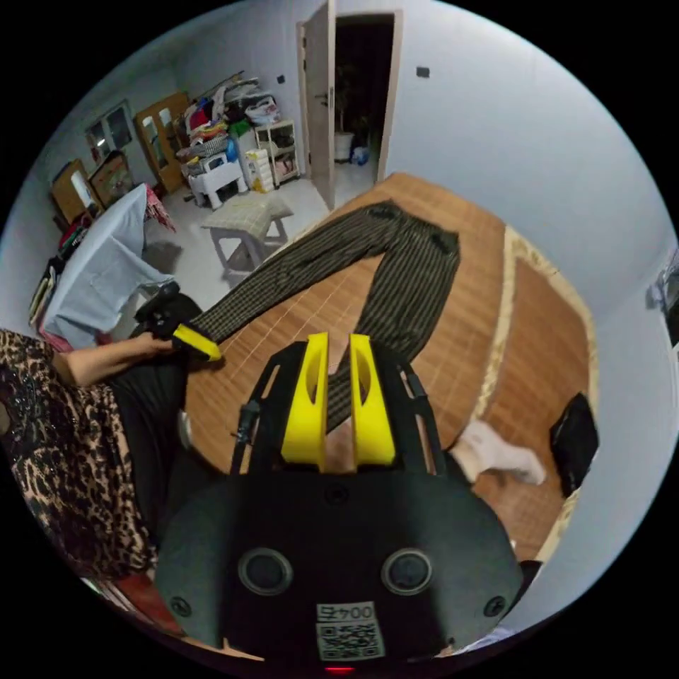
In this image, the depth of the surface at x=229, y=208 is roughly 35 inches.
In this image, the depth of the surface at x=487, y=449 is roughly 14 inches.
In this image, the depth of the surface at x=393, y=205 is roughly 31 inches.
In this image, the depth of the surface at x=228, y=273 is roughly 47 inches.
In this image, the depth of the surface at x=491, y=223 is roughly 32 inches.
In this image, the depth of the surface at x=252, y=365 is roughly 20 inches.
